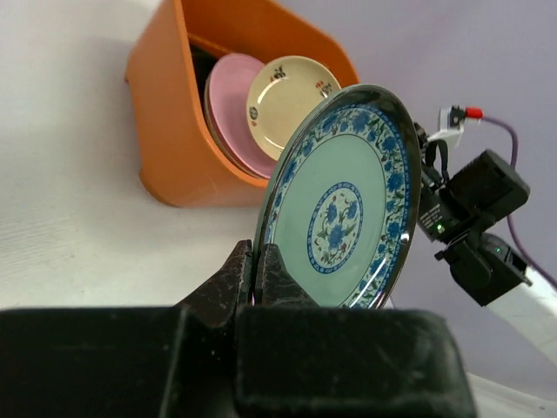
Give me the depth of the surface at (219, 138). Use mm. Number only.
Answer:
447
Give me the depth of the surface at (357, 259). Use mm. Number only.
Answer:
223
Give me the depth of the surface at (522, 239). Use mm. Number only.
Answer:
616
